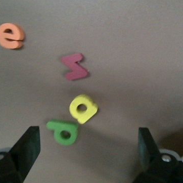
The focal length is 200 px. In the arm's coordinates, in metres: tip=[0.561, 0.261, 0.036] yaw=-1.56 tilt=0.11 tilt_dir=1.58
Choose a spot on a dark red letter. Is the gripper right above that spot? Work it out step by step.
Dark red letter: at (74, 66)
Going straight down, the gripper lands at: (97, 114)
Error right in the image ≈ -0.021 m
Error up in the image ≈ 0.052 m
Image right, in the arm's axes = (cos(yaw), sin(yaw)) = (cos(-1.56), sin(-1.56)) = (0.011, -1.000)
Image up, in the arm's axes = (-sin(yaw), cos(yaw)) = (1.000, 0.011)
Move = error right * image right + error up * image up = -0.021 * (0.011, -1.000) + 0.052 * (1.000, 0.011) = (0.052, 0.022) m
Goal = tip + move = (0.561, 0.261) + (0.052, 0.022) = (0.613, 0.283) m
Length of the move = sqrt(0.052^2 + 0.022^2) = 0.056 m
Lined up (within 0.02 m)? 0.056 >= 0.02, so no
